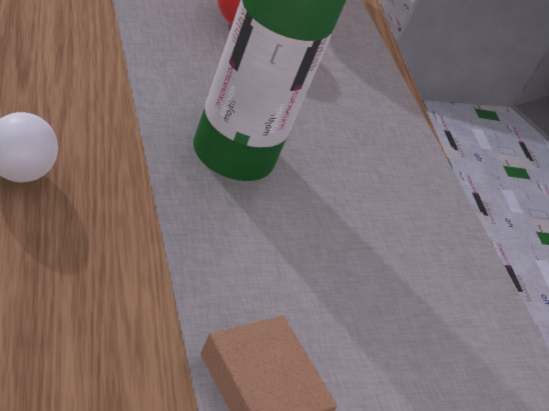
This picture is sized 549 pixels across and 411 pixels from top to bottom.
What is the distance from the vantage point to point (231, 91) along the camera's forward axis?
0.704 metres

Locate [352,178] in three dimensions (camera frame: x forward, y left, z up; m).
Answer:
(0.809, -0.071, 0.025)

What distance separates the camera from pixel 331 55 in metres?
0.949

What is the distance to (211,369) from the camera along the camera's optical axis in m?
0.604

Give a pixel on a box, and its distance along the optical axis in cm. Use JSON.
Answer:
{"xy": [267, 381], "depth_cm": 58.6}

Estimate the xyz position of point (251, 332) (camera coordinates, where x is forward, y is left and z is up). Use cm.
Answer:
(61.1, 1.5, -8.8)

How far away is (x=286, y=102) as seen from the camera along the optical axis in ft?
2.311

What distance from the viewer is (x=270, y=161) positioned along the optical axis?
2.485ft

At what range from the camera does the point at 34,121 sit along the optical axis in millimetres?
654

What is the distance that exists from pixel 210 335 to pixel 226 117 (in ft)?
0.655

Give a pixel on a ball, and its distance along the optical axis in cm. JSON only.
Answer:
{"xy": [21, 147], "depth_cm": 64.2}

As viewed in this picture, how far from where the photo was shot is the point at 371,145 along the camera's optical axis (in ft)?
2.804

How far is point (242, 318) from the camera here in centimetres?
65.0

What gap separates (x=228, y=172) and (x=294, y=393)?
231 mm
